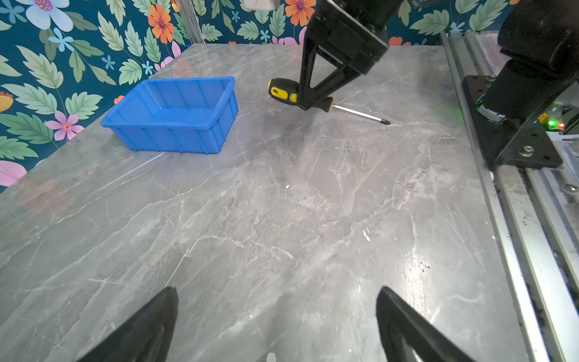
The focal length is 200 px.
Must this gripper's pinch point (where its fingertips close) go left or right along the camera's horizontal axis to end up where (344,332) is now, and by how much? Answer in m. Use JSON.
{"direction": "right", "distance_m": 0.058}

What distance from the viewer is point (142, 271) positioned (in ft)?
0.783

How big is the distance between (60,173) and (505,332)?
0.636m

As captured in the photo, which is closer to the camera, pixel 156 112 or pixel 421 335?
pixel 421 335

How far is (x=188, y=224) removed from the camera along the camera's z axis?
26.9 centimetres

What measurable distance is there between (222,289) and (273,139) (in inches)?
8.94

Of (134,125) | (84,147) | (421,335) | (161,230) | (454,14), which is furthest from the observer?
(454,14)

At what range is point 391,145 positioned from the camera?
1.007 feet

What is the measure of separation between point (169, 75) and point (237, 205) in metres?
0.500

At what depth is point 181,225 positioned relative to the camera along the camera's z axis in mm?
270

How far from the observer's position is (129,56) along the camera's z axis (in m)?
0.534

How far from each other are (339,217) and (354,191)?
1.72 inches

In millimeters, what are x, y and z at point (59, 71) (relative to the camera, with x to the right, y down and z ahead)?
(-458, -213, 418)

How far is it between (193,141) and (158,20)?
505 millimetres

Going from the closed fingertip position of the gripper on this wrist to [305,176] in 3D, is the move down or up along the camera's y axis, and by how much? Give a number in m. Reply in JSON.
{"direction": "up", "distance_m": 0.057}

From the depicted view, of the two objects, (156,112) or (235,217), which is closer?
(235,217)

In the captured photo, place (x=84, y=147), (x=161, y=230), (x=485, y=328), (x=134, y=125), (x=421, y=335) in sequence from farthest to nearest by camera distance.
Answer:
(x=84, y=147)
(x=134, y=125)
(x=161, y=230)
(x=485, y=328)
(x=421, y=335)

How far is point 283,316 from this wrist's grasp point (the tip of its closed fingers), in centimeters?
12.1

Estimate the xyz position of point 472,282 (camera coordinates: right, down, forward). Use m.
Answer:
(0.181, 0.089, 0.190)

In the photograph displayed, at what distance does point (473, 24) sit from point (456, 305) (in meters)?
0.618

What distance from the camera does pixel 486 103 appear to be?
0.298 m

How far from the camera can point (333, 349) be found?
17.4 centimetres

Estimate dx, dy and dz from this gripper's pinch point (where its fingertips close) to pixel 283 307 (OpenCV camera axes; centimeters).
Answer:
(0.4, 6.4, 10.3)

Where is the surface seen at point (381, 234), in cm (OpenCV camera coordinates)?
(11.4, 5.6, 22.8)

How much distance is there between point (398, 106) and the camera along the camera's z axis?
362 mm

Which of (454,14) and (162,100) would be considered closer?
(162,100)

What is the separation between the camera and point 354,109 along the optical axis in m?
0.375
